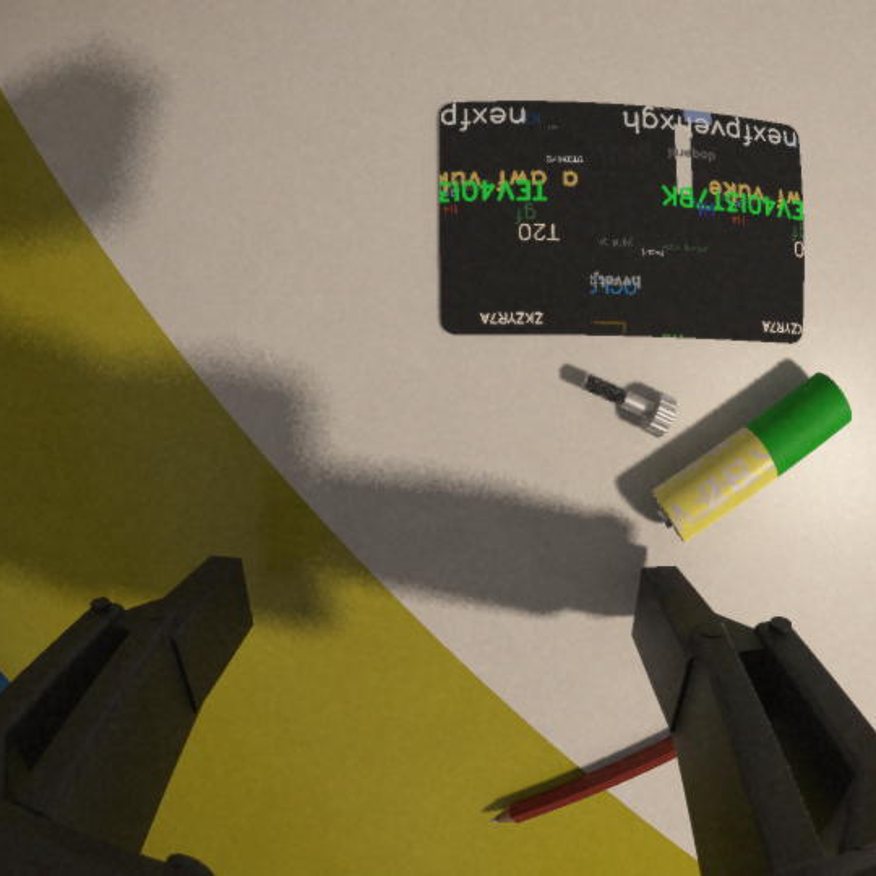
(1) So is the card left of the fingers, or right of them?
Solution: right
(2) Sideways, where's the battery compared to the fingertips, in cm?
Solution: 6.9 to the right
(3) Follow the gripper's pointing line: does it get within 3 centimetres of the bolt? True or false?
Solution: false
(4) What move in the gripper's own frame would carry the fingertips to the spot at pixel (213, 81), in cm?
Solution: 5.8 to the left, 12.9 up and 1.8 forward
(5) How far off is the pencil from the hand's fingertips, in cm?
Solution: 8.0
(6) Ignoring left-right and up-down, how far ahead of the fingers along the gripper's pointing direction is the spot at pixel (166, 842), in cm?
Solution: 1.3
